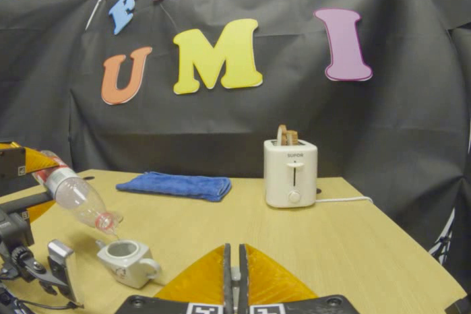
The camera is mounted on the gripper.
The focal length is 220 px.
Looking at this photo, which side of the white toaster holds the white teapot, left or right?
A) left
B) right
A
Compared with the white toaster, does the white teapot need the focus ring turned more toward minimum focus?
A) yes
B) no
A
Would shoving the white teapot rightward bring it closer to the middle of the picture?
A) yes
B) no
A
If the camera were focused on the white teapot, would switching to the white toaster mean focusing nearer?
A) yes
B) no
B
